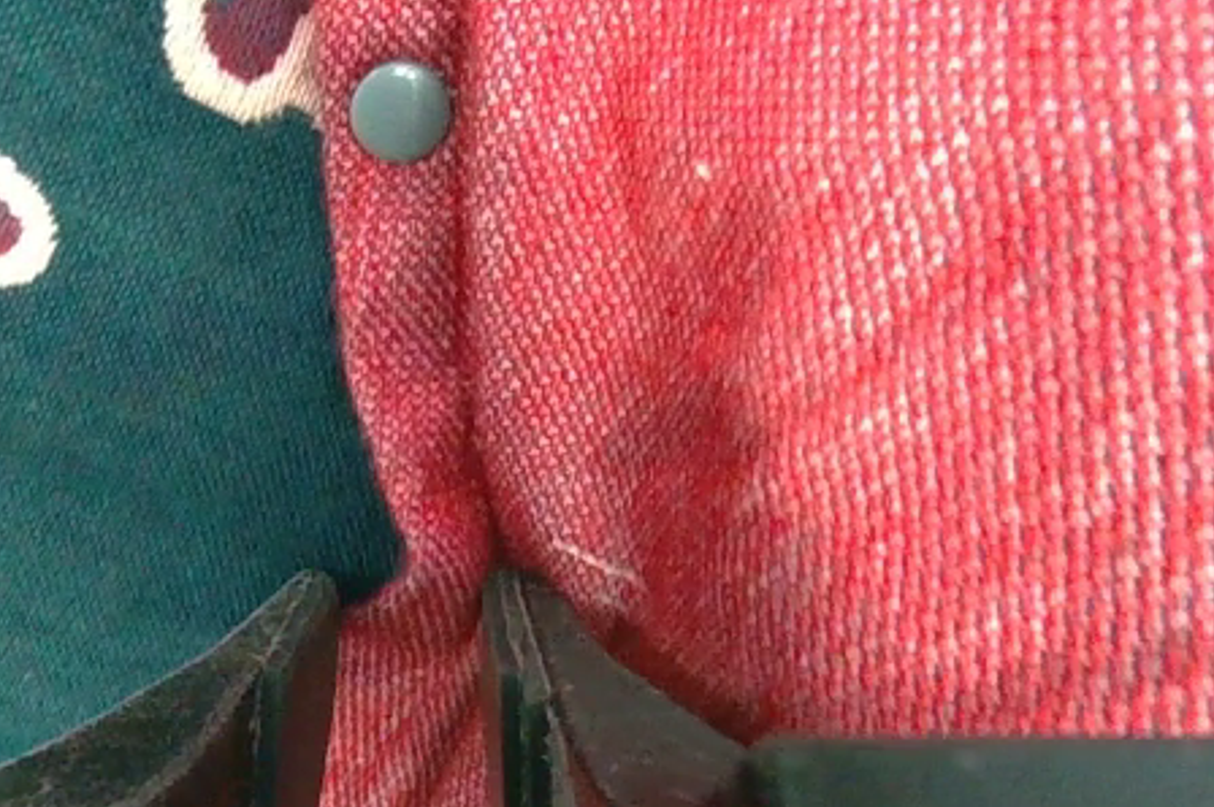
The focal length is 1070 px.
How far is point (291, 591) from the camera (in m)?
0.13
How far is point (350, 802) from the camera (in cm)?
15.5
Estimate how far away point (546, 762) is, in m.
0.08
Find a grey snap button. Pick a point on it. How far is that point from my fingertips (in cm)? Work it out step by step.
Where the fingertips would meet: at (409, 588), depth ~ 14.9 cm
Grey snap button: at (399, 109), depth ~ 11.8 cm
Ahead = object depth - fingertip depth = 11.8 - 14.9 = -3.1 cm
Right of the fingertips ~ 0.0 cm
Down from the fingertips ~ -5.7 cm
Total distance = sqrt(ahead**2 + right**2 + down**2) = sqrt((-3.1)**2 + 0.0**2 + (-5.7)**2) = 6.5 cm
